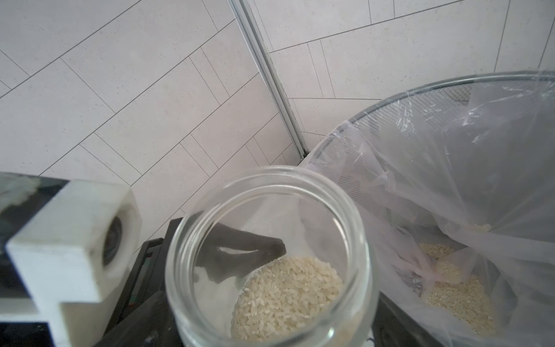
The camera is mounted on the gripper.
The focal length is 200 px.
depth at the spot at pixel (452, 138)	25.9 cm
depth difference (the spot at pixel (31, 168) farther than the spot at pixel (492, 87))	16.0 cm
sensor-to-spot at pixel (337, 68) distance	47.0 cm
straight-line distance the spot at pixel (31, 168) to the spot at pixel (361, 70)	70.8 cm
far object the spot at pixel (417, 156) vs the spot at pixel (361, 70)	the spot at pixel (361, 70)
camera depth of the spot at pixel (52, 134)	40.0 cm
